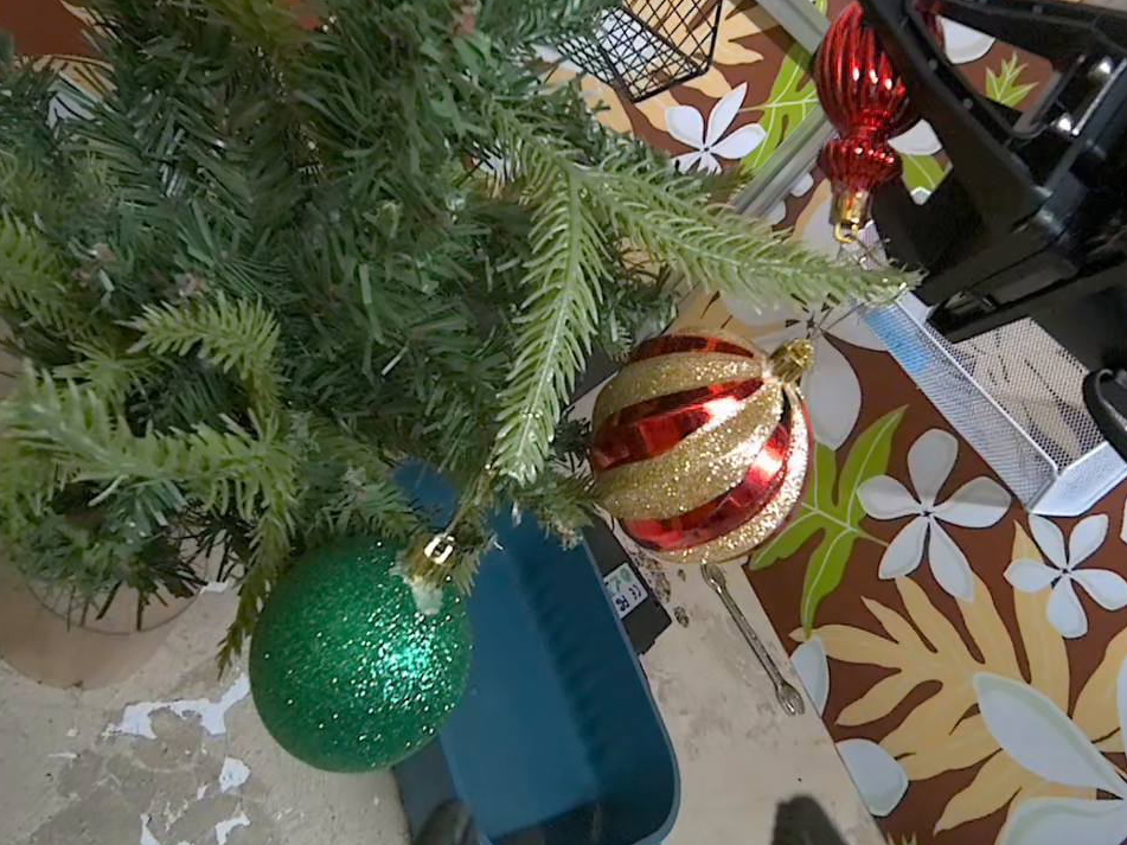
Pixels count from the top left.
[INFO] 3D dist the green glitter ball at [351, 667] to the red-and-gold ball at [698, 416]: 0.115 metres
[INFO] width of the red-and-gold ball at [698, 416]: 0.069 metres
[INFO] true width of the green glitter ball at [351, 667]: 0.053 metres
